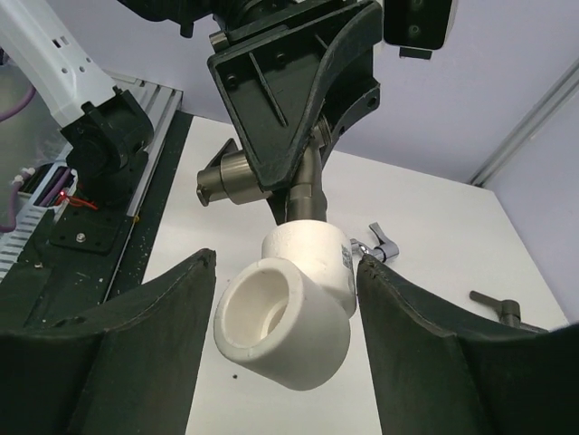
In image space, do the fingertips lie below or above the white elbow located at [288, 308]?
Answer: Above.
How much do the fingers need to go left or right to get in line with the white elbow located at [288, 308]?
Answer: 0.1 in to the right.
